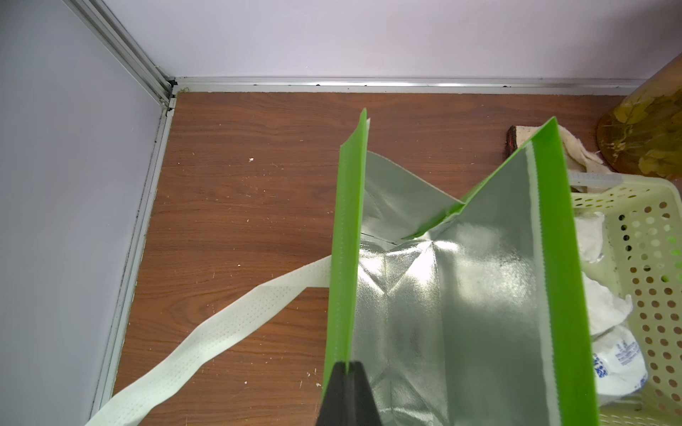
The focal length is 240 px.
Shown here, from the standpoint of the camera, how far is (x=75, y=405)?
33.9 centimetres

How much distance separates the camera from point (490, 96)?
1.505 feet

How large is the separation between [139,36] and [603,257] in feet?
2.756

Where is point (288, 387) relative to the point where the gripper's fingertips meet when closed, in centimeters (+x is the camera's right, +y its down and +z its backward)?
(-7.4, 15.6, -23.9)

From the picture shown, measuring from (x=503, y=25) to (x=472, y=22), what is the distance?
0.049 metres

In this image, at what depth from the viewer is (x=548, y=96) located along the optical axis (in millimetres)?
456

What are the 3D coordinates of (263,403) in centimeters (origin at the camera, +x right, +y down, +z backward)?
(-10.8, 22.4, -33.0)

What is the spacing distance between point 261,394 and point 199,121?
1.484 ft

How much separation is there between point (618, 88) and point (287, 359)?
0.736 meters

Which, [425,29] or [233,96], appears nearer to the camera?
[425,29]

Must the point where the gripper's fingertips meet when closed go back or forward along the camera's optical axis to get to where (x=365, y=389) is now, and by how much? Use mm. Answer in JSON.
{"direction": "back", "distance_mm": 18}

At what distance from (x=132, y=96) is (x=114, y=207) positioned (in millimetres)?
195

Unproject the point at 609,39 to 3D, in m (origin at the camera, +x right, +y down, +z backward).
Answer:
(0.432, -0.288, -0.387)

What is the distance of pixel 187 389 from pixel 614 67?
854 millimetres

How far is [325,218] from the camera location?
1.306 feet

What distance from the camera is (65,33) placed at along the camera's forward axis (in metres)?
0.340

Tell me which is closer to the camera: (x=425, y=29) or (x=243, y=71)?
(x=425, y=29)

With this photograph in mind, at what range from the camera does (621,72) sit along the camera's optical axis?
434mm

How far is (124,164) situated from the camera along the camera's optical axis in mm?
420

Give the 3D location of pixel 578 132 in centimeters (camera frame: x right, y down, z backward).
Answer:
(43.1, -16.5, -43.5)

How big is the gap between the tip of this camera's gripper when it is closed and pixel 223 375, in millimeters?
329

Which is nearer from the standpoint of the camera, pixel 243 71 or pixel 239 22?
pixel 239 22

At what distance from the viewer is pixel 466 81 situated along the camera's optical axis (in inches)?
18.00

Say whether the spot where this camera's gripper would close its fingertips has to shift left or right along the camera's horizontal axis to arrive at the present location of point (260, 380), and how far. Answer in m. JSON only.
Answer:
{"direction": "left", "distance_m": 0.114}

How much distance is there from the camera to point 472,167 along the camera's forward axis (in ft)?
1.375
